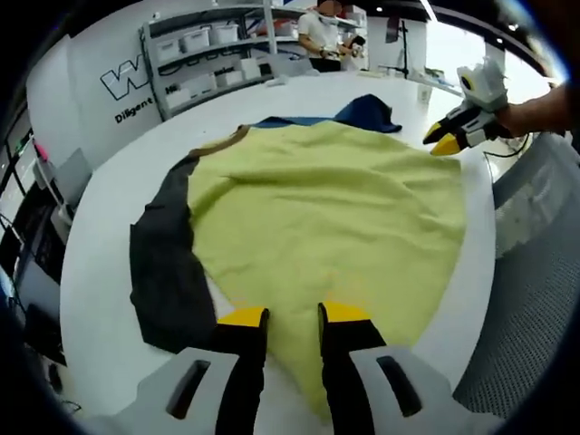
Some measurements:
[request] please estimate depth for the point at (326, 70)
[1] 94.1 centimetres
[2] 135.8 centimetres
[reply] 2
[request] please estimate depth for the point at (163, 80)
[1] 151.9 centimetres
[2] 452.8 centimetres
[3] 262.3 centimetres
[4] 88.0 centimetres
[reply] 1
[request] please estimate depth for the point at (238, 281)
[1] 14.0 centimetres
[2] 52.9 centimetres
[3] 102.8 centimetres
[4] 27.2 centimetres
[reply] 1
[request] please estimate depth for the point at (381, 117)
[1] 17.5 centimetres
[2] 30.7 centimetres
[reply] 2
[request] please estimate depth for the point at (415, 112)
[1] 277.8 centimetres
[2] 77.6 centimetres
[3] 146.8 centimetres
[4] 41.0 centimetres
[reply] 4
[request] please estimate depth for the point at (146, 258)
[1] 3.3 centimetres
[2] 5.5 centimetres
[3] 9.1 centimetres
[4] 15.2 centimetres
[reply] 4
